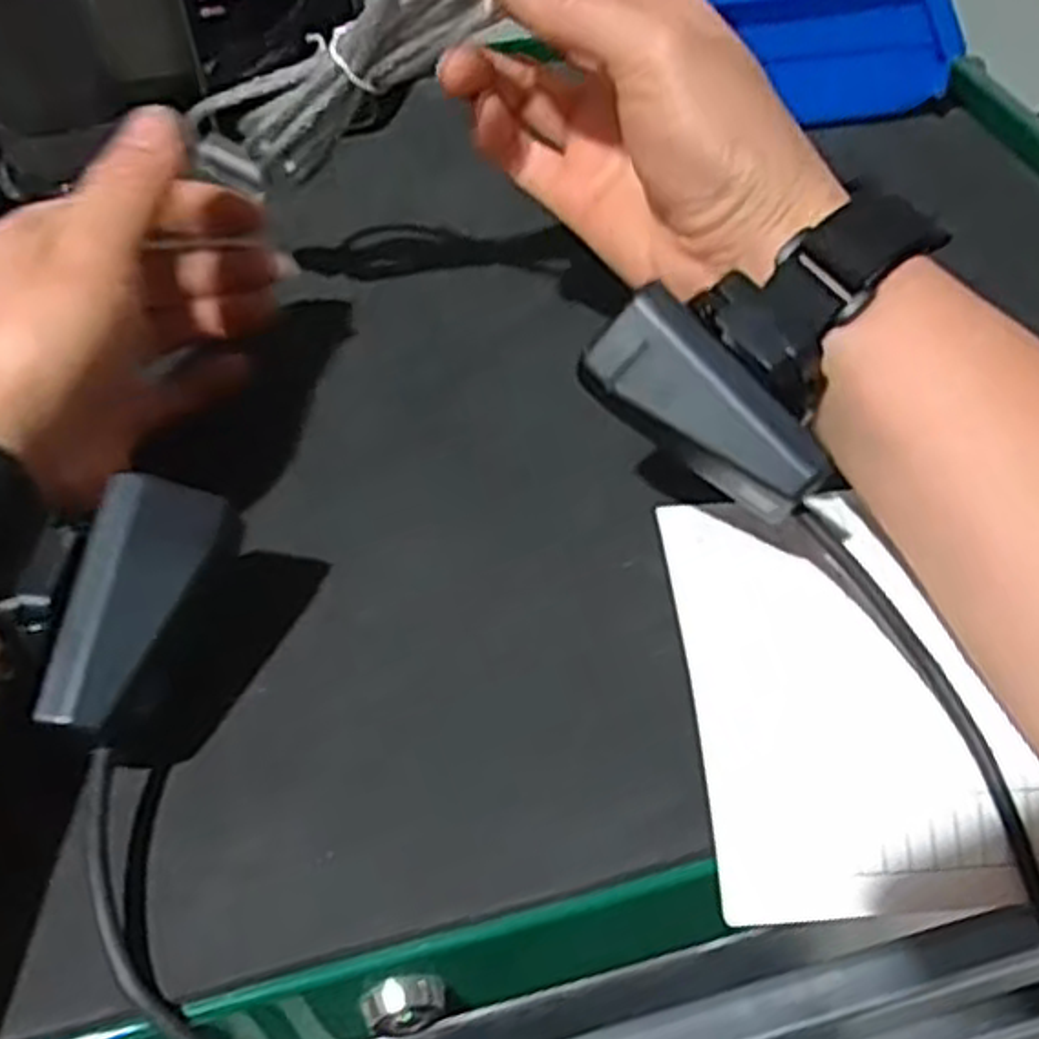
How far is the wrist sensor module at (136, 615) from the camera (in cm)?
27.0
